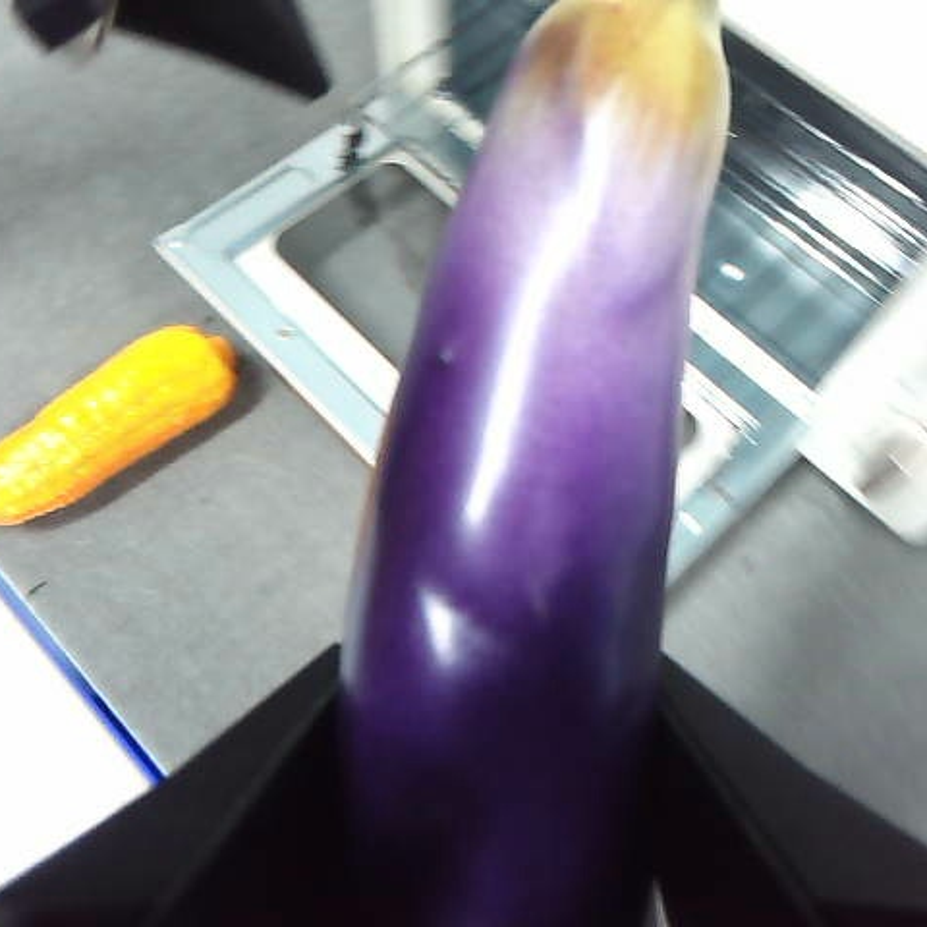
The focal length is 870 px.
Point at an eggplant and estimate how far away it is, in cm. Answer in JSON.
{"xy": [508, 597], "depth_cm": 8.3}
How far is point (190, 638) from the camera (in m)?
0.390
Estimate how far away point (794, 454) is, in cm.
44.6
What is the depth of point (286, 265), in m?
0.471
